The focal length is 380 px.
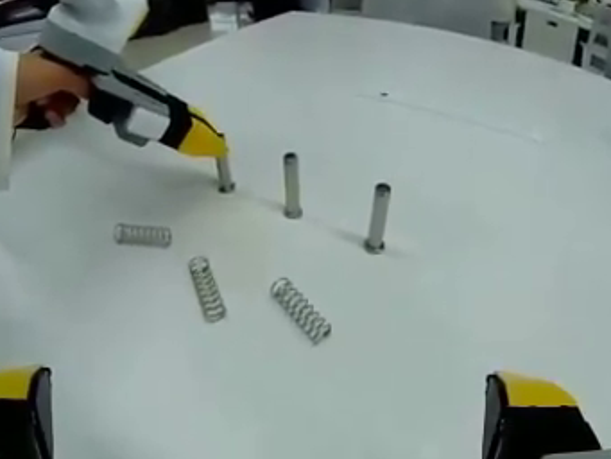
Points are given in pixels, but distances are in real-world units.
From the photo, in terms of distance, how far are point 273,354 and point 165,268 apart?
11.6 cm

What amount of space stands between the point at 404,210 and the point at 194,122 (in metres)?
0.197

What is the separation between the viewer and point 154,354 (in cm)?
22.7

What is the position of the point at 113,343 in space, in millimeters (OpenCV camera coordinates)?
(-130, 81, 231)

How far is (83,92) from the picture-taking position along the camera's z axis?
223 millimetres

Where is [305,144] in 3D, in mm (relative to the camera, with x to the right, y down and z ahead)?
(1, -97, 427)

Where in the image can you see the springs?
[208, 287]

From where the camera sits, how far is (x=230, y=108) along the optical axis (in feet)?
1.664

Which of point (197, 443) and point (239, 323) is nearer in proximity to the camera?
point (197, 443)

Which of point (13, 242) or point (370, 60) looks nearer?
point (13, 242)

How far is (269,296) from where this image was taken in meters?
0.267

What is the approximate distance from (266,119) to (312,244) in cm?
23.9

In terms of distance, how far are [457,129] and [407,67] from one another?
256 millimetres

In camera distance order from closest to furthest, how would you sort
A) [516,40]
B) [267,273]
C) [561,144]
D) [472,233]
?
[267,273], [472,233], [561,144], [516,40]

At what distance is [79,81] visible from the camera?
0.217m

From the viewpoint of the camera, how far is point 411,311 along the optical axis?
10.08 inches

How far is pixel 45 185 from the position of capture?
37.6 cm

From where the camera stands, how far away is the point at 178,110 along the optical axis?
0.279 m
